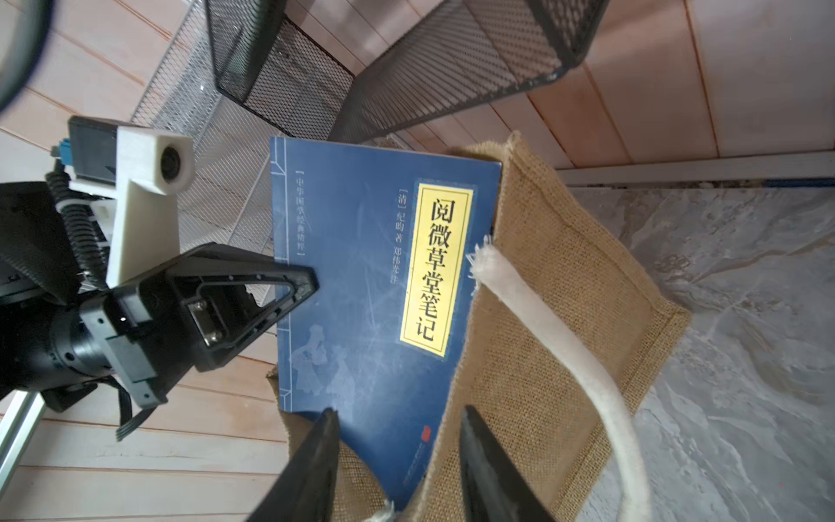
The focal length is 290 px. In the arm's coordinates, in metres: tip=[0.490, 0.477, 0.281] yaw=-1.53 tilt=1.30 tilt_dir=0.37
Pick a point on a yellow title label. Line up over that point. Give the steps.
Yellow title label: at (442, 216)
Going straight down, the gripper lands at: (660, 479)
Offset right in the picture ≈ 0.018 m (measured parallel to the ground, though from here the point appears left of the landing spot)
Offset up in the picture ≈ 0.081 m
Picture right, in the arm's axes = (cos(yaw), sin(yaw)) = (cos(-1.53), sin(-1.53)) = (0.041, -0.999)
Picture up, in the arm's axes = (-sin(yaw), cos(yaw)) = (0.999, 0.041)
Move = offset right · picture right + offset up · picture up = 0.018 · (0.041, -0.999) + 0.081 · (0.999, 0.041) = (0.082, -0.015) m
New position = tip + move = (0.490, 0.477) + (0.082, -0.015) = (0.572, 0.462) m
Distance to move = √(0.082² + (-0.015)²) = 0.083 m
Already lined up (within 0.02 m)? 0.083 ≥ 0.02, so no
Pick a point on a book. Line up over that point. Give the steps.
Book: at (381, 216)
Going straight down, the gripper lands at: (660, 479)
Offset right in the picture ≈ -0.004 m
Offset up in the picture ≈ 0.087 m
Picture right, in the arm's axes = (cos(yaw), sin(yaw)) = (cos(-1.53), sin(-1.53)) = (0.041, -0.999)
Picture up, in the arm's axes = (-sin(yaw), cos(yaw)) = (0.999, 0.041)
Move = offset right · picture right + offset up · picture up = -0.004 · (0.041, -0.999) + 0.087 · (0.999, 0.041) = (0.087, 0.008) m
New position = tip + move = (0.490, 0.477) + (0.087, 0.008) = (0.577, 0.485) m
Distance to move = √(0.087² + 0.008²) = 0.087 m
Already lined up (within 0.02 m)? 0.087 ≥ 0.02, so no
